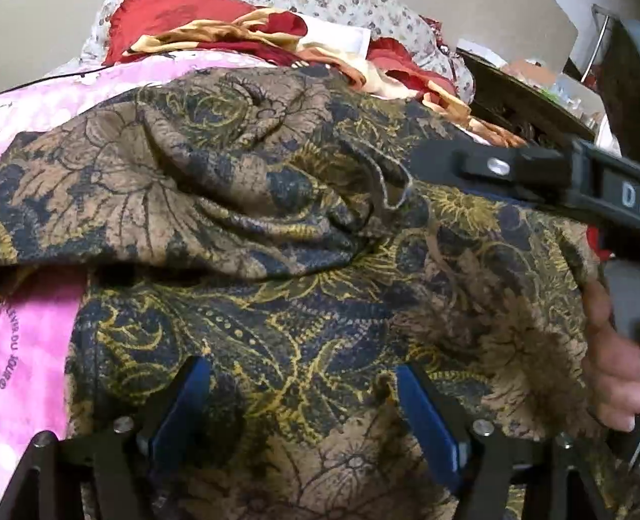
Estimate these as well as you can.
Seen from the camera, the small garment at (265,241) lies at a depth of 139 mm.
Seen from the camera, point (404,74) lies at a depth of 473 mm.
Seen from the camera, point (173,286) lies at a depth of 119 mm.
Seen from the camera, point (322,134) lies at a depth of 229 mm.
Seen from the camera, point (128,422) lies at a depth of 63 mm.
